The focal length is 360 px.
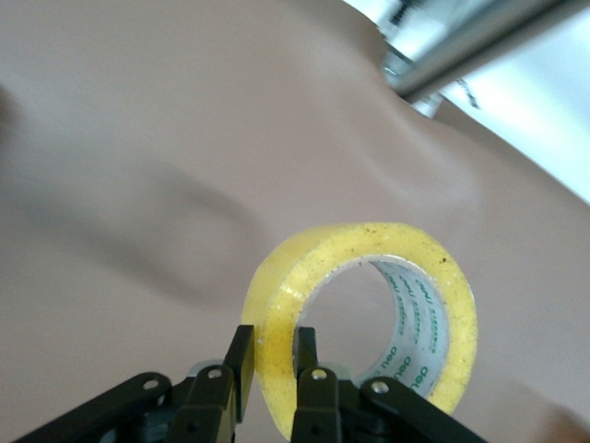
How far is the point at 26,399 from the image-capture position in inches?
13.15

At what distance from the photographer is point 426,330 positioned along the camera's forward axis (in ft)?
0.606

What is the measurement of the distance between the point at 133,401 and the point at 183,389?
1.8cm

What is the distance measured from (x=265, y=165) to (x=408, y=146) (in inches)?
6.97

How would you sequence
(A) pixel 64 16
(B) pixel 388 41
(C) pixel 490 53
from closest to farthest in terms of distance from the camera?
1. (C) pixel 490 53
2. (A) pixel 64 16
3. (B) pixel 388 41

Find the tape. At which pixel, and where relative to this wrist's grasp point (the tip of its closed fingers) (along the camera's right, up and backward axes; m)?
(369, 242), offset (0.042, 0.055, 0.006)

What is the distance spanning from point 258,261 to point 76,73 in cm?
25.7

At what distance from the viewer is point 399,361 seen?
0.661 feet

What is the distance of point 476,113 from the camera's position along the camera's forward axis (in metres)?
0.448

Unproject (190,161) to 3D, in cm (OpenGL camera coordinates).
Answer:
(-11.1, 6.6, -36.9)

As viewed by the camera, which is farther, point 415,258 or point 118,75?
point 118,75

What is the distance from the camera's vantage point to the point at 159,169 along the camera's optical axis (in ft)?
1.187

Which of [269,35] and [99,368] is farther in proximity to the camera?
[269,35]

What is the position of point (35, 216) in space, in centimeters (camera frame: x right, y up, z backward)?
(-24.8, 0.9, -33.5)

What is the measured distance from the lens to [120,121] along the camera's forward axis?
1.156 feet

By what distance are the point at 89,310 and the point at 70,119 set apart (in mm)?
186

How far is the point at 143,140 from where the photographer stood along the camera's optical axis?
358mm

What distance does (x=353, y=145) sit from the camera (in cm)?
41.4
